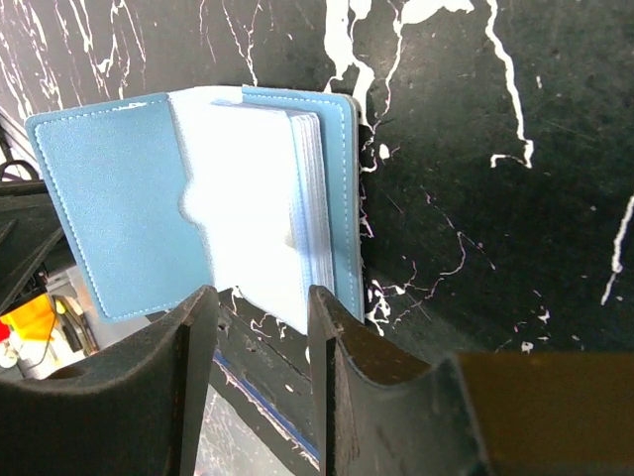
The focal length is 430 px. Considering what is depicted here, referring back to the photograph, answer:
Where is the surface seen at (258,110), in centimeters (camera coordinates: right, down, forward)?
(-2.1, -4.5, 15.1)

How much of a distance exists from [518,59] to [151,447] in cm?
11.1

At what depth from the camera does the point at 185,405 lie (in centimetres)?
9.6

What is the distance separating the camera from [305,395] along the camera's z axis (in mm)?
254

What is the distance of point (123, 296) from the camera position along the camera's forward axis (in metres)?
0.207

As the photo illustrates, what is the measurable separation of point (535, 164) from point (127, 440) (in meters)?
0.106

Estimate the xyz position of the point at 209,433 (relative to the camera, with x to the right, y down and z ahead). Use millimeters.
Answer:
(-119, 216, 461)

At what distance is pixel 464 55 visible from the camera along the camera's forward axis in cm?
11.0

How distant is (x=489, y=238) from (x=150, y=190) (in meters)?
0.145

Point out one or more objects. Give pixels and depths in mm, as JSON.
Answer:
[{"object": "card holder", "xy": [129, 213], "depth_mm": 193}, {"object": "marbled table", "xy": [505, 199], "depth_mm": 118}]

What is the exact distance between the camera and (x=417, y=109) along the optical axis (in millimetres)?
125

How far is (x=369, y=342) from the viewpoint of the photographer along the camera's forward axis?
0.300 ft

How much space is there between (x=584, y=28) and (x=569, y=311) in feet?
0.227

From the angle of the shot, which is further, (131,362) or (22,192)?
(22,192)

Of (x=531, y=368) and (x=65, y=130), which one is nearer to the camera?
(x=531, y=368)

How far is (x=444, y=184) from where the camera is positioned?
0.129 metres

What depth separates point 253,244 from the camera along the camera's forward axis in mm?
186

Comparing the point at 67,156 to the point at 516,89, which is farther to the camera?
the point at 67,156
